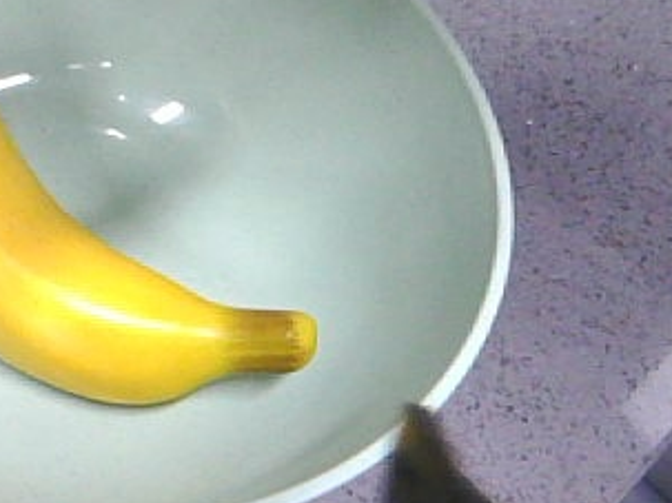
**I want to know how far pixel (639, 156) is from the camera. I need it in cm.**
42.5 centimeters.

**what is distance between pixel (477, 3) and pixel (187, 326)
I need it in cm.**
23.1 centimeters.

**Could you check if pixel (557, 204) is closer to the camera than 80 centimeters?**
Yes.

